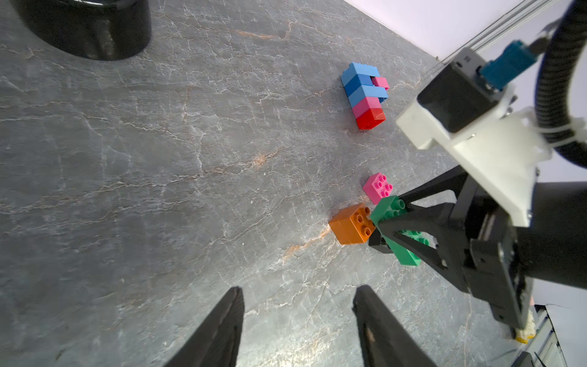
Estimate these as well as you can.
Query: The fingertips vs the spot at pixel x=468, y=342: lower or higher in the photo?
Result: In the photo, the fingertips appear higher than the spot at pixel x=468, y=342.
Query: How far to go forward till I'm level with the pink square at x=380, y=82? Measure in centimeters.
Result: 32.9 centimeters along the approach axis.
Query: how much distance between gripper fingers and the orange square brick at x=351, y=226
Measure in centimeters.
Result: The orange square brick at x=351, y=226 is 14.7 centimeters away.
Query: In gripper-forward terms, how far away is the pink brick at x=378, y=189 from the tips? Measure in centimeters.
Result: About 19.8 centimeters, forward only.
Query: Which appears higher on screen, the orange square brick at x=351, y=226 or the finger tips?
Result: The orange square brick at x=351, y=226 is higher in the camera image.
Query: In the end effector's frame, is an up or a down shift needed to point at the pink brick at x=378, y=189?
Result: In the end effector's frame, the vertical direction toward the pink brick at x=378, y=189 is down.
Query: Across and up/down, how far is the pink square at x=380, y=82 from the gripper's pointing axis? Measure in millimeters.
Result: The sideways and vertical offset from the gripper's axis to the pink square at x=380, y=82 is 146 millimeters right and 70 millimeters up.
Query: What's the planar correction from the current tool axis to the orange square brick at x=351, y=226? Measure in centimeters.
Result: To center the orange square brick at x=351, y=226 on the tool axis, the gripper moves 6.2 centimeters right and 5.7 centimeters down.
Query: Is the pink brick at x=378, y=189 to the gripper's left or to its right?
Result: From what I can see, right.
